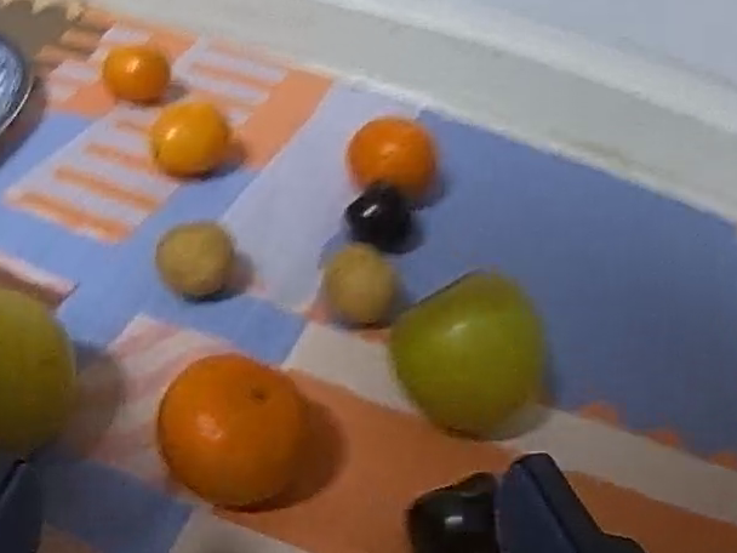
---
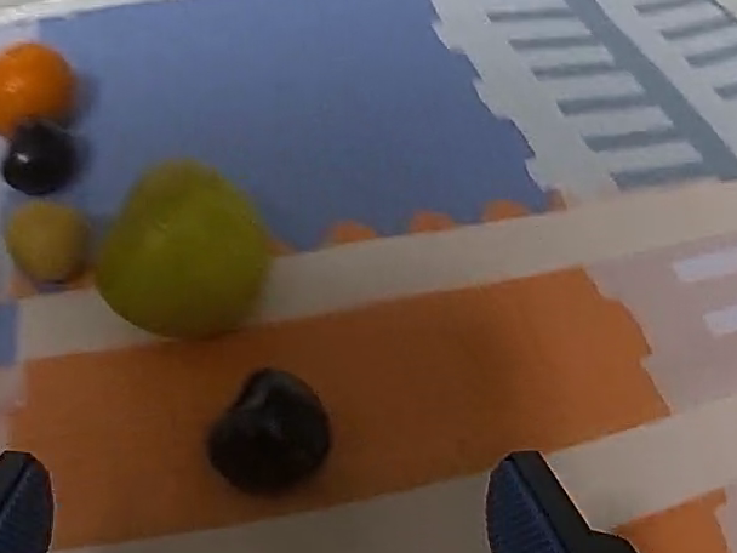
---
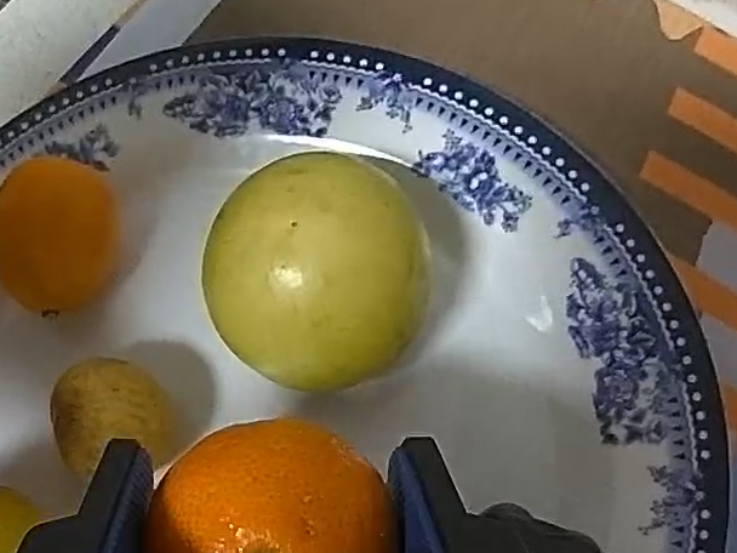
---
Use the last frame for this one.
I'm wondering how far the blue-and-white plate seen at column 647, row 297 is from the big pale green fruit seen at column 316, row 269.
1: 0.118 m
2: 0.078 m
2
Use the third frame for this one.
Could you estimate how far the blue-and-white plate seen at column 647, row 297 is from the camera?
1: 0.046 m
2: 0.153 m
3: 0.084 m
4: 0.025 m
2
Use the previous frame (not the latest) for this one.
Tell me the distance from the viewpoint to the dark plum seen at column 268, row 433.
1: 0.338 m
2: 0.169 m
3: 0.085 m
2
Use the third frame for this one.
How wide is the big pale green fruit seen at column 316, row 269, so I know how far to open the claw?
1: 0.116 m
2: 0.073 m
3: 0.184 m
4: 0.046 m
4
